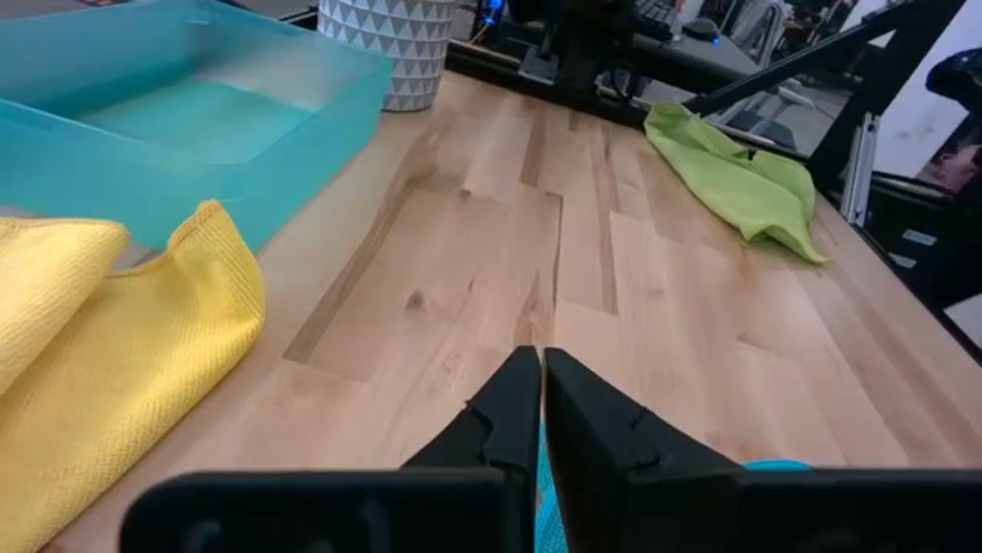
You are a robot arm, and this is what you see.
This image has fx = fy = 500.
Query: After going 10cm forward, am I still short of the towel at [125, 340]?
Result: No.
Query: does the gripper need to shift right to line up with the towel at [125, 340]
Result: No.
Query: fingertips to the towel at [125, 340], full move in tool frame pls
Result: Left by 15.0cm, down by 2.9cm and forward by 7.0cm.
